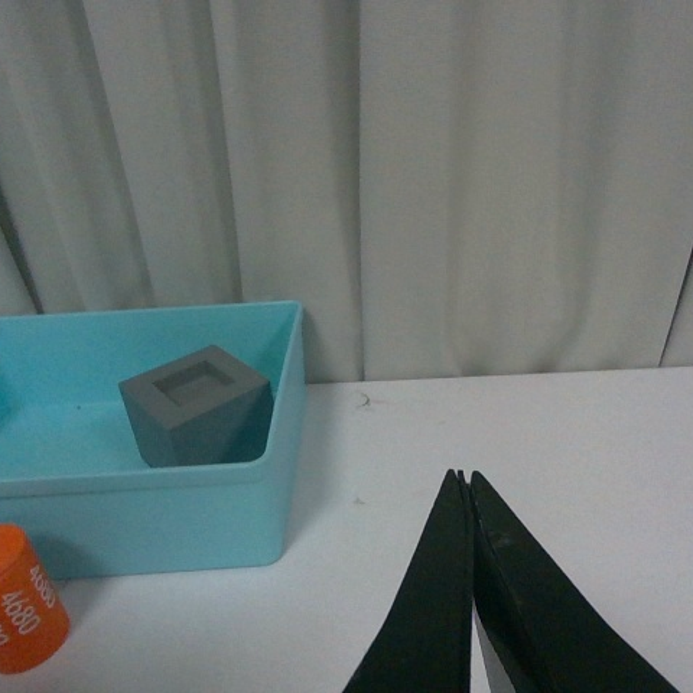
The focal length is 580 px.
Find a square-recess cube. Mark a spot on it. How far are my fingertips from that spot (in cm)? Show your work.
Where the fingertips would meet: at (440, 482), depth ≈ 10.0 cm
Square-recess cube: at (199, 410), depth ≈ 43.4 cm
Ahead = object depth − fingertip depth = 43.4 − 10.0 = 33.4 cm
Right of the fingertips ≈ -15.6 cm
Down from the fingertips ≈ 2.1 cm
Straight-line distance = √(ahead² + right² + down²) = √(33.4² + (-15.6)² + 2.1²) = 36.9 cm
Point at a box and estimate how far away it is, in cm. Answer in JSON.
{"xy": [36, 448], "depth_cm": 53.0}
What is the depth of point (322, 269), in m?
0.542
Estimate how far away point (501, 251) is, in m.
0.541
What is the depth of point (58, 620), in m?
0.357
